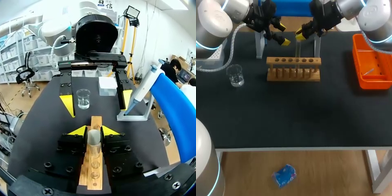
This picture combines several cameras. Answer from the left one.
What's the distance from my viewpoint to the point at <73, 46>?
a) 61.7cm b) 30.6cm
b)
What's the distance from my viewpoint to the point at <30, 90>?
a) 169.9cm b) 95.4cm c) 302.3cm
a)
What's the distance from my viewpoint to the blue pipette @ <147, 86>?
a) 38.8cm b) 68.7cm c) 21.9cm d) 12.4cm
c)
What's the distance from my viewpoint to the point at <43, 70>?
a) 83.8cm b) 181.0cm
b)
What's the distance from my viewpoint to the point at <40, 62>?
a) 235.0cm b) 157.5cm
b)
What's the distance from my viewpoint to the point at <27, 48>?
a) 292.6cm b) 127.0cm c) 192.8cm
b)
Please compare the point at <142, 125> and the point at <68, 82> and say which is nearer to the camera.
a) the point at <68, 82> b) the point at <142, 125>
a)
